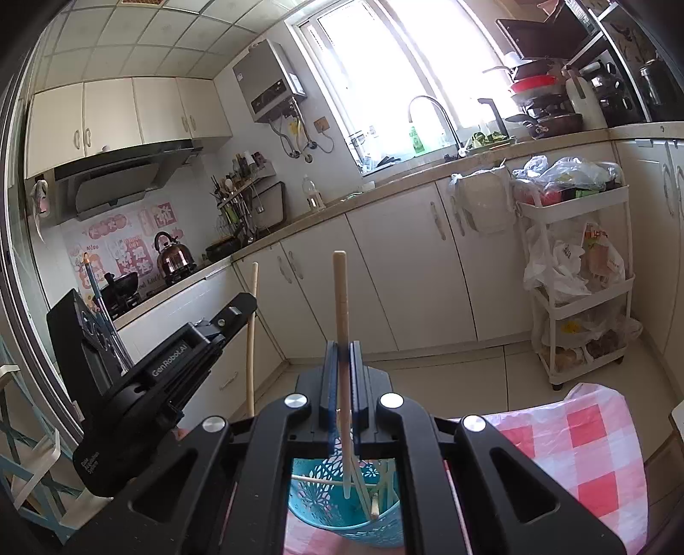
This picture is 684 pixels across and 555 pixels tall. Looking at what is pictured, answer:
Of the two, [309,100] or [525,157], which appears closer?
[525,157]

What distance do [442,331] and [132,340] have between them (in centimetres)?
131.9

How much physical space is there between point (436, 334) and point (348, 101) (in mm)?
1417

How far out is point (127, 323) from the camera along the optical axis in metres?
0.807

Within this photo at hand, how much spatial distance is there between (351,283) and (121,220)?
1.531m

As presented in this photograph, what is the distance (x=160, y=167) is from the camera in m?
1.211

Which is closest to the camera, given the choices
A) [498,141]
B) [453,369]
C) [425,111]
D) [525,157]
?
[525,157]

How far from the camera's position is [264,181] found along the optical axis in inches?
64.99

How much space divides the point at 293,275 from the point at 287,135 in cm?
94.6

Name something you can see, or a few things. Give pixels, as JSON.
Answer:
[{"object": "red-and-white checked cloth", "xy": [590, 448]}, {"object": "basket", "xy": [308, 504]}]

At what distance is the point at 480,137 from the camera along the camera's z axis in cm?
78.8

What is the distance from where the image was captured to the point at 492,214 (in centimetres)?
65.6

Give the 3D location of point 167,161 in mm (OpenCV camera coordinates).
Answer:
(-1072, -760, 1205)

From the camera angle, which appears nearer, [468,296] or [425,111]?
[468,296]

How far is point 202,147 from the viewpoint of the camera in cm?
143.7

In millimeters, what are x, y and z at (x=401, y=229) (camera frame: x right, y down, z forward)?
(211, -207, 937)

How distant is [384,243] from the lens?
98.9cm

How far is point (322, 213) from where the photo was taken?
1038 mm
